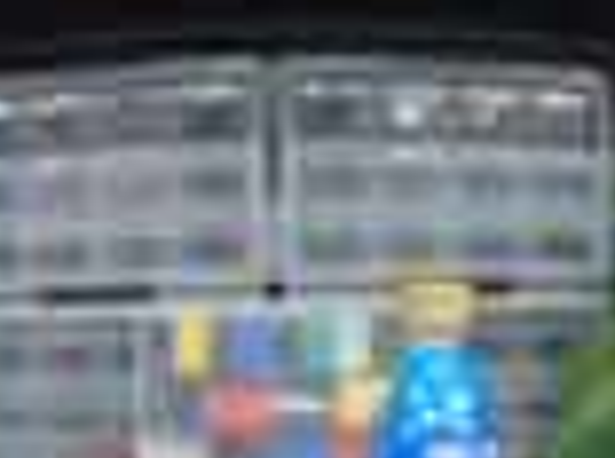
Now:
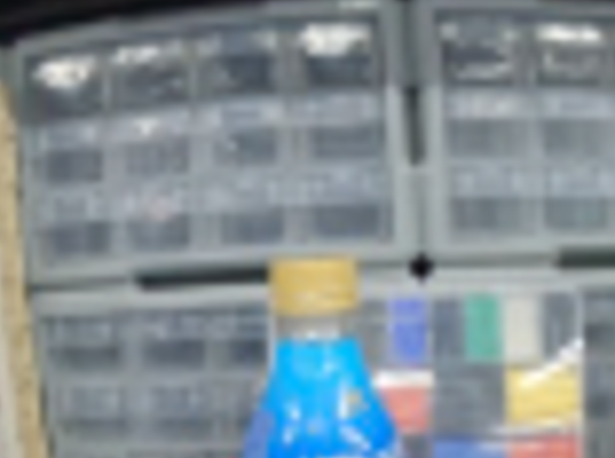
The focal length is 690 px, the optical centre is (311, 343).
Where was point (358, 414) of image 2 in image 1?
moved
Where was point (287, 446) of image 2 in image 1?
moved
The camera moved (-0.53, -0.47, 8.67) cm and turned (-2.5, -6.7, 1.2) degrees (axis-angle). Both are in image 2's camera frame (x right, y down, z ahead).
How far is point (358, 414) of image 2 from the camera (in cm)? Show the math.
Same point in image 1: it moved, so can't triangulate
Depth: about 22.9 cm
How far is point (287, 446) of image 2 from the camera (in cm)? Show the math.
Same point in image 1: it moved, so can't triangulate
Depth: about 22.6 cm
